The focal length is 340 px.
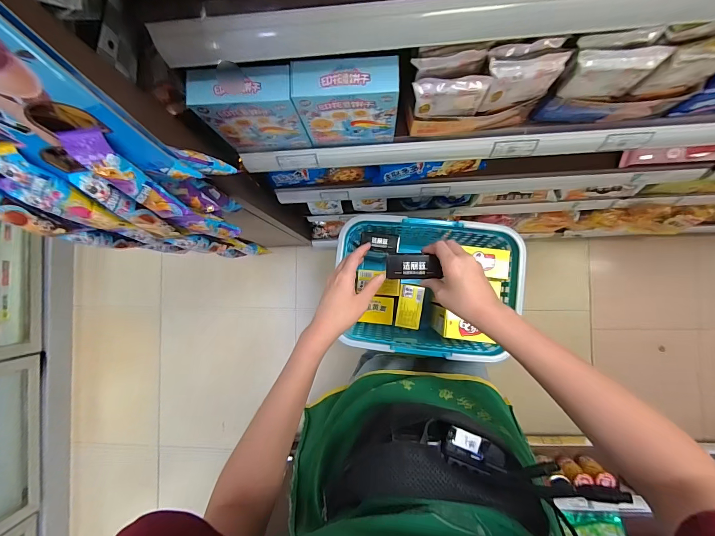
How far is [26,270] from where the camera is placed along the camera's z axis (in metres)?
1.24

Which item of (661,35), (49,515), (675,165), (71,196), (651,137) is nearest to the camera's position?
(71,196)

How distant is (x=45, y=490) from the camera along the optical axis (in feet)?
4.11

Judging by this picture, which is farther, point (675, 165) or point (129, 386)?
point (129, 386)

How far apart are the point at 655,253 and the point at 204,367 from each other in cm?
196.2

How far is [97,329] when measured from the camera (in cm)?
141.3

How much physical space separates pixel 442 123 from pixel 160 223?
0.38 meters

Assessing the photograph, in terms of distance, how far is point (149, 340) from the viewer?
4.974 ft

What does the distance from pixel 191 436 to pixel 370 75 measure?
61.79 inches

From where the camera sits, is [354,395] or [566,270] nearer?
[354,395]

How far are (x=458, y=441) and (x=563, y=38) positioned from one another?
47.2 cm

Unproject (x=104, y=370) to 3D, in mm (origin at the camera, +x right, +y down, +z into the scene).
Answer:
(-1090, 441, 1431)

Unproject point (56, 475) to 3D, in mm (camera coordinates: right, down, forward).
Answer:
(-1182, 815, 1294)

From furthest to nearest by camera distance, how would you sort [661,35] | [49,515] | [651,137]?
[49,515] → [651,137] → [661,35]

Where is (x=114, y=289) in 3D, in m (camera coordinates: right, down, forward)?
(-1.019, 0.091, 1.405)

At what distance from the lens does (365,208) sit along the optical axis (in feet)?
3.12

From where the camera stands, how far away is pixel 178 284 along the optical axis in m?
1.35

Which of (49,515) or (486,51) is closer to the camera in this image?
(486,51)

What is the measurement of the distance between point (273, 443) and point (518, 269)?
573 millimetres

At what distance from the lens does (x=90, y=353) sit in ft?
4.58

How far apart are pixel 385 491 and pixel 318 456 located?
164mm

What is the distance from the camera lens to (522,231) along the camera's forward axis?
1.14m

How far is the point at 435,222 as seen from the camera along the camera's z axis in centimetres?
73.7
